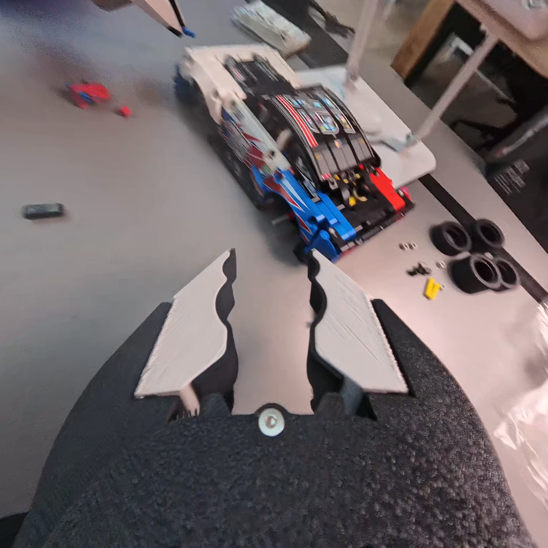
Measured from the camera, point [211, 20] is 33.3 cm away.
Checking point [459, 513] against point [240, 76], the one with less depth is point [459, 513].
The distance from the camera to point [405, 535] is 3.8 cm.
